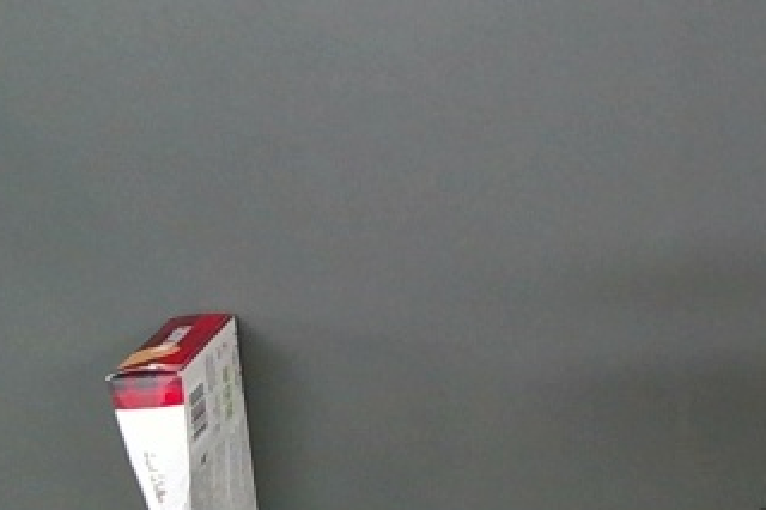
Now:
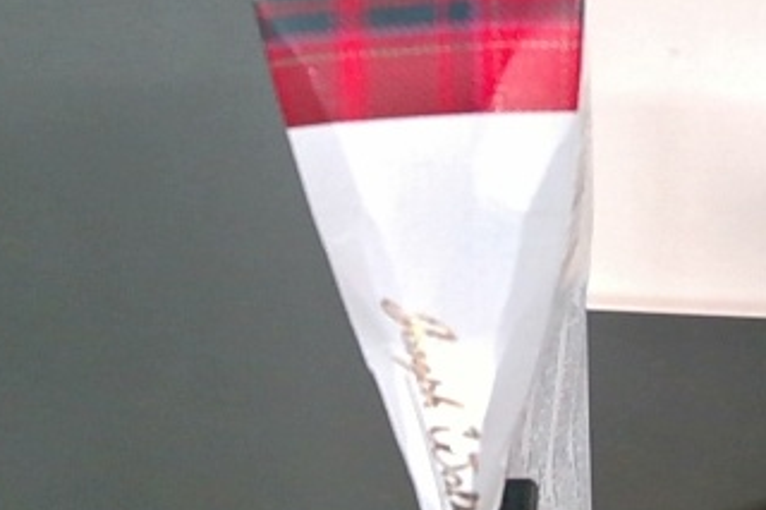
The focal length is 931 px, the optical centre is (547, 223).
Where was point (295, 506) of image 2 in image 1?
out of view
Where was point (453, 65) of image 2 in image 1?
out of view
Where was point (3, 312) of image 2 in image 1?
[512, 190]
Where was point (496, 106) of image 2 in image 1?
out of view
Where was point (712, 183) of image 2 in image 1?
out of view
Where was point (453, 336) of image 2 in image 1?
out of view
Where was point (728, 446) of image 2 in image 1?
out of view
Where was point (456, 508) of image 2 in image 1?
moved
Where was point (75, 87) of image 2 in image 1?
out of view
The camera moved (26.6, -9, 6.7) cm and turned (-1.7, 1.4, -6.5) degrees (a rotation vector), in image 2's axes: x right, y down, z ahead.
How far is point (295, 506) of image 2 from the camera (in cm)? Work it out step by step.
In image 1: out of view, so can't triangulate
Depth ≈ 53.0 cm
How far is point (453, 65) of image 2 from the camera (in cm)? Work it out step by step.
In image 1: out of view, so can't triangulate
Depth ≈ 12.9 cm
